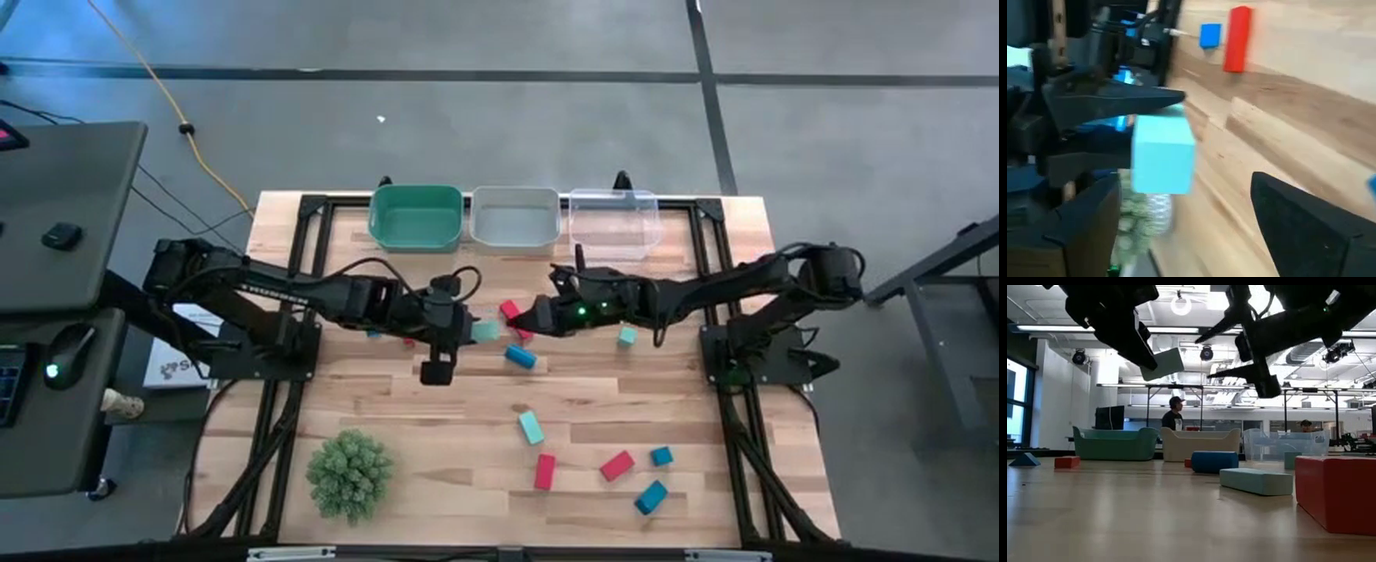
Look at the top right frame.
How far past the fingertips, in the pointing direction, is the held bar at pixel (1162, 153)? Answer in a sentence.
Moving straight along its axis, the tool tip reaches the level of the held bar at pixel (1162, 153) after 3.3 cm.

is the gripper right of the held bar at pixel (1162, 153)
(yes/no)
Yes

